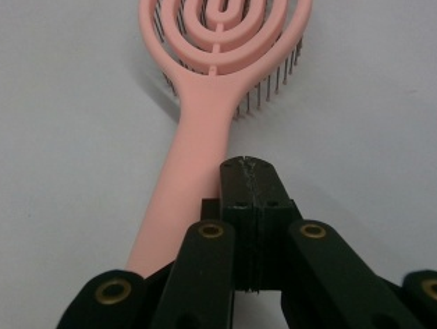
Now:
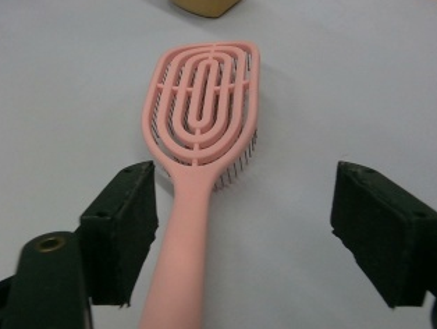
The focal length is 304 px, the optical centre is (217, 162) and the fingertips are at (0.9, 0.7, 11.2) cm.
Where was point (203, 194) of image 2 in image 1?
[222, 113]
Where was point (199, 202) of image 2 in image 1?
[216, 123]
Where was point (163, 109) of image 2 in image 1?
out of view
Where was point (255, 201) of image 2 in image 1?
[288, 137]
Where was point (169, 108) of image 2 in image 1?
out of view
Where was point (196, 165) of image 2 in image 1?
[215, 74]
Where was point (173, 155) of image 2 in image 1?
[182, 59]
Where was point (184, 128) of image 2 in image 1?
[200, 22]
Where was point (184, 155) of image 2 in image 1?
[198, 59]
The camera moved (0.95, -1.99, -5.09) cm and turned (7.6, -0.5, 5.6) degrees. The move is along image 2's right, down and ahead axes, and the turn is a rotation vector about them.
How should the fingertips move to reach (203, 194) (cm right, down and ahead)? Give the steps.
Match in image 1: (222, 113)
Lens distortion: small
Corrected for the turn = (222, 113) rotated by (-7.6, 0.5, -5.6) degrees = (222, 153)
Disparity in y = 153 - 194 = -41 px
Pixels from centre = 153 - 162 = -9 px
Depth = (focal length × move down - pixels from centre × move ahead) / disparity = (304 × (-1.99) - (-9) × (-5.09)) / (-41) = (-604.96 - 45.81) / (-41) = -650.77 / (-41) = 15.9 cm
Right of the camera = (x - centre x) × depth / focal length = (203 - 217) × 15.9 / 304 = -0.7 cm
Down from the camera = (y - centre y) × depth / focal length = (194 - 162) × 15.9 / 304 = 1.7 cm
Offset = (right, down, depth) - fingertips = (-0.7, 1.7, 15.9) - (0.9, 0.7, 11.2) = (-1.6, 1.0, 4.7) cm
Would the fingertips close on that exact spot? no
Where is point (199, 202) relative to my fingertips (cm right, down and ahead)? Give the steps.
Match in image 1: (216, 123)
Lens distortion: small
Corrected for the turn = (216, 123) rotated by (-7.6, 0.5, -5.6) degrees = (217, 164)
Disparity in y = 164 - 202 = -38 px
Pixels from centre = 164 - 162 = 2 px
Depth = (focal length × move down - pixels from centre × move ahead) / disparity = (304 × (-1.99) - 2 × (-5.09)) / (-38) = (-604.96 - (-10.18)) / (-38) = -594.78 / (-38) = 15.7 cm
Right of the camera = (x - centre x) × depth / focal length = (199 - 217) × 15.7 / 304 = -0.9 cm
Down from the camera = (y - centre y) × depth / focal length = (202 - 162) × 15.7 / 304 = 2.1 cm
Offset = (right, down, depth) - fingertips = (-0.9, 2.1, 15.7) - (0.9, 0.7, 11.2) = (-1.8, 1.4, 4.5) cm
Would the fingertips close on that exact spot? no
